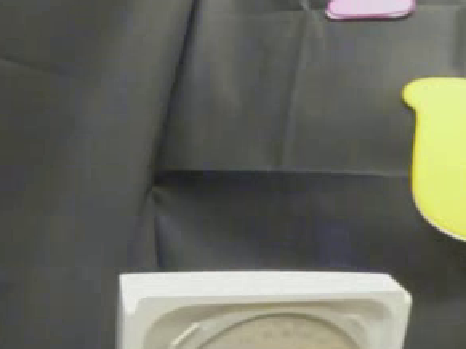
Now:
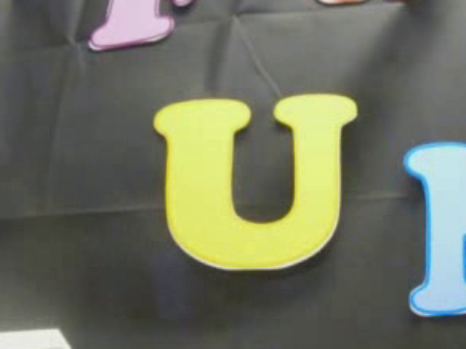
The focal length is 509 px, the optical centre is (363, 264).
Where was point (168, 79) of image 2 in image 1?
[410, 55]
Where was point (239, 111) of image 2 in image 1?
out of view
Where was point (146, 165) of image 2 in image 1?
[391, 134]
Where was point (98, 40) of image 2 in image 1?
[336, 10]
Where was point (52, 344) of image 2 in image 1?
[390, 288]
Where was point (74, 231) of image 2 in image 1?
[310, 191]
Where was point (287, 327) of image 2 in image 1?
out of view
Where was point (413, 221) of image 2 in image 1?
out of view
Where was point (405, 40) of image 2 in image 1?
out of view
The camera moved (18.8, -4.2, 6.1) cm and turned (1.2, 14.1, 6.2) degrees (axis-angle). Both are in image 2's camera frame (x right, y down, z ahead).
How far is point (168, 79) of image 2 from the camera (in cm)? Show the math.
Match in image 1: (410, 55)
Lens distortion: too large to triangulate
Estimated depth ~ 84.0 cm
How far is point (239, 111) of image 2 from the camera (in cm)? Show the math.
Match in image 1: out of view, so can't triangulate
Estimated depth ~ 83.1 cm
